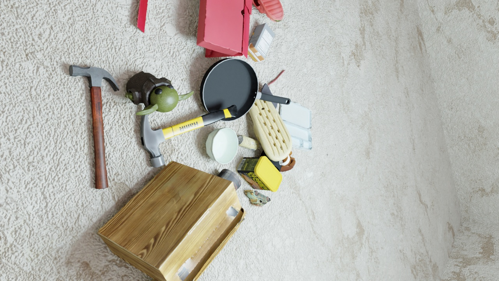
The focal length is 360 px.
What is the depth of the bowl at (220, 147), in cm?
113.8
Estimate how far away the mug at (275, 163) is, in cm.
129.4
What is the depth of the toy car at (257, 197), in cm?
126.8
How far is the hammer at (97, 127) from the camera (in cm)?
88.7
